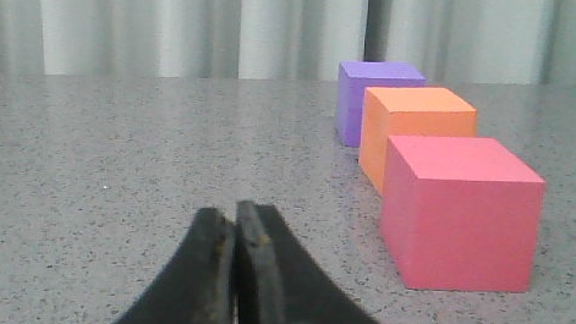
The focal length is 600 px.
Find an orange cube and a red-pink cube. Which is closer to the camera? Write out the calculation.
Orange cube: pixel (394, 111), depth ≈ 38.9 cm
Red-pink cube: pixel (461, 207), depth ≈ 29.0 cm
Comparison: 29.0 < 38.9
Closer to the camera: red-pink cube
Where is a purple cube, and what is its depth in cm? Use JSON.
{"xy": [356, 75], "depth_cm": 48.6}
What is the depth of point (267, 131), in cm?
53.2
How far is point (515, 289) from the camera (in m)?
0.302
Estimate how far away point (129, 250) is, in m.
0.334
